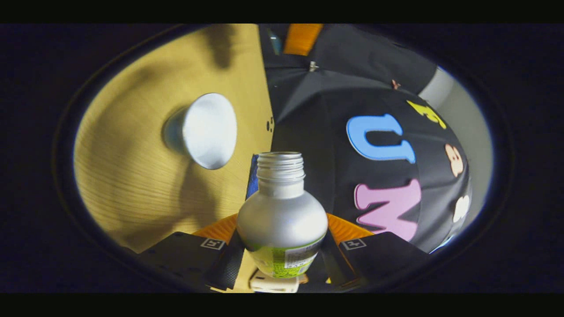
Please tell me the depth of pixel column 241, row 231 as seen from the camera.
approximately 9.3 centimeters
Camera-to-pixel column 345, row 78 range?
approximately 57.3 centimeters
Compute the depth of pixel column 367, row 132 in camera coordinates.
approximately 60.4 centimeters
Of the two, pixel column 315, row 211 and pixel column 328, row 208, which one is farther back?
pixel column 328, row 208
